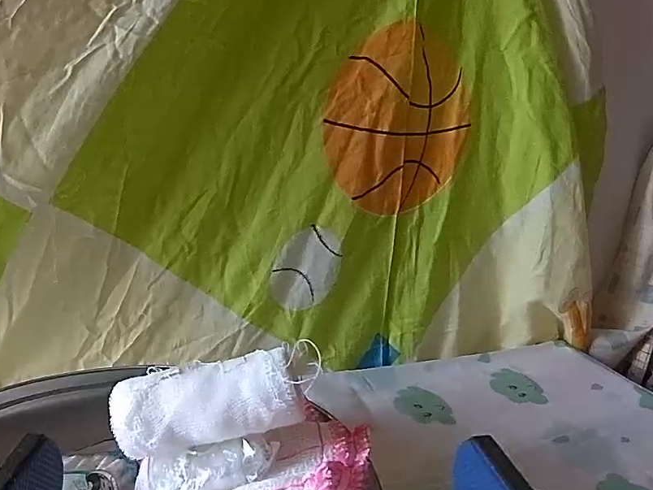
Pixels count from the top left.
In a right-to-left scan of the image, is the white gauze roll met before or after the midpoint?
after

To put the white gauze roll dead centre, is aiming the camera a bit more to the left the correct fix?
yes

